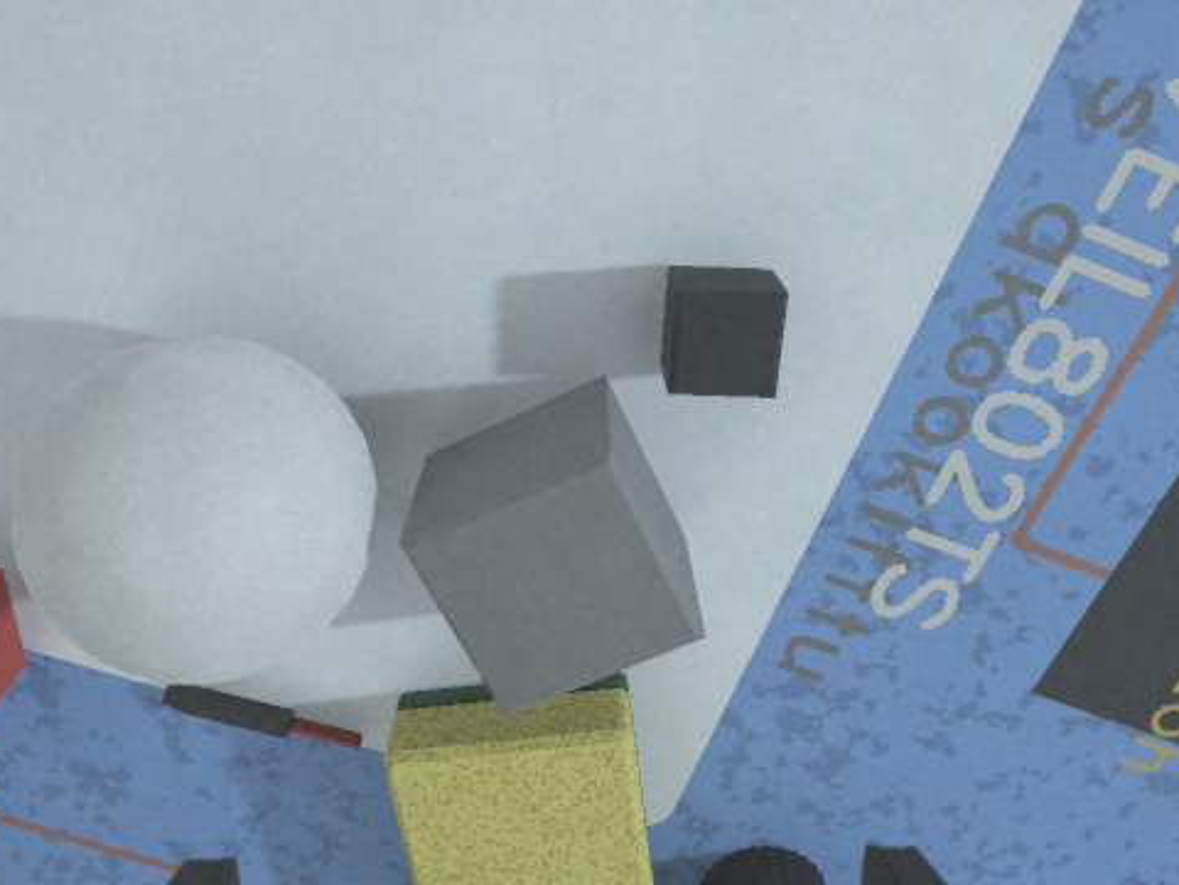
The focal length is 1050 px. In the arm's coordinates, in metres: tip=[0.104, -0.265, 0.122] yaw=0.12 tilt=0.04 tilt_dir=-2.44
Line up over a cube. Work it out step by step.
Cube: at (553, 549)
Going straight down, the gripper lands at: (560, 576)
Offset right in the picture ≈ -0.001 m
Offset up in the picture ≈ 0.005 m
Picture right, in the arm's axes = (cos(yaw), sin(yaw)) = (cos(0.12), sin(0.12)) = (0.993, 0.120)
Picture up, in the arm's axes = (-sin(yaw), cos(yaw)) = (-0.120, 0.993)
Move = offset right × picture right + offset up × picture up = -0.001 × (0.993, 0.120) + 0.005 × (-0.120, 0.993) = (-0.002, 0.005) m
Goal = tip + move = (0.104, -0.265) + (-0.002, 0.005) = (0.102, -0.260) m
Distance to move = √((-0.002)² + 0.005²) = 0.005 m
Lined up before moving (within 0.02 m)? 0.005 < 0.02, so yes
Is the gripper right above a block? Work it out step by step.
Block: at (723, 330)
Going straight down, the gripper lands at: (560, 576)
Offset right in the picture ≈ 0.031 m
Offset up in the picture ≈ 0.041 m
Picture right, in the arm's axes = (cos(yaw), sin(yaw)) = (cos(0.12), sin(0.12)) = (0.993, 0.120)
Picture up, in the arm's axes = (-sin(yaw), cos(yaw)) = (-0.120, 0.993)
Move = offset right × picture right + offset up × picture up = 0.031 × (0.993, 0.120) + 0.041 × (-0.120, 0.993) = (0.026, 0.044) m
Goal = tip + move = (0.104, -0.265) + (0.026, 0.044) = (0.130, -0.221) m
Distance to move = √(0.026² + 0.044²) = 0.051 m
Lined up (within 0.02 m)? 0.051 ≥ 0.02, so no
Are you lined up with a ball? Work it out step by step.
Ball: at (192, 510)
Going straight down, the gripper lands at: (560, 576)
Offset right in the picture ≈ -0.059 m
Offset up in the picture ≈ 0.023 m
Picture right, in the arm's axes = (cos(yaw), sin(yaw)) = (cos(0.12), sin(0.12)) = (0.993, 0.120)
Picture up, in the arm's axes = (-sin(yaw), cos(yaw)) = (-0.120, 0.993)
Move = offset right × picture right + offset up × picture up = -0.059 × (0.993, 0.120) + 0.023 × (-0.120, 0.993) = (-0.061, 0.016) m
Goal = tip + move = (0.104, -0.265) + (-0.061, 0.016) = (0.043, -0.249) m
Distance to move = √((-0.061)² + 0.016²) = 0.063 m
Lined up (within 0.02 m)? 0.063 ≥ 0.02, so no
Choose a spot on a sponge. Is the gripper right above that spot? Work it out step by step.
Sponge: at (519, 787)
Going straight down, the gripper lands at: (560, 576)
Offset right in the picture ≈ -0.010 m
Offset up in the picture ≈ -0.066 m
Picture right, in the arm's axes = (cos(yaw), sin(yaw)) = (cos(0.12), sin(0.12)) = (0.993, 0.120)
Picture up, in the arm's axes = (-sin(yaw), cos(yaw)) = (-0.120, 0.993)
Move = offset right × picture right + offset up × picture up = -0.010 × (0.993, 0.120) + (-0.066) × (-0.120, 0.993) = (-0.002, -0.067) m
Goal = tip + move = (0.104, -0.265) + (-0.002, -0.067) = (0.102, -0.332) m
Distance to move = √((-0.002)² + (-0.067)²) = 0.067 m
Lined up (within 0.02 m)? 0.067 ≥ 0.02, so no
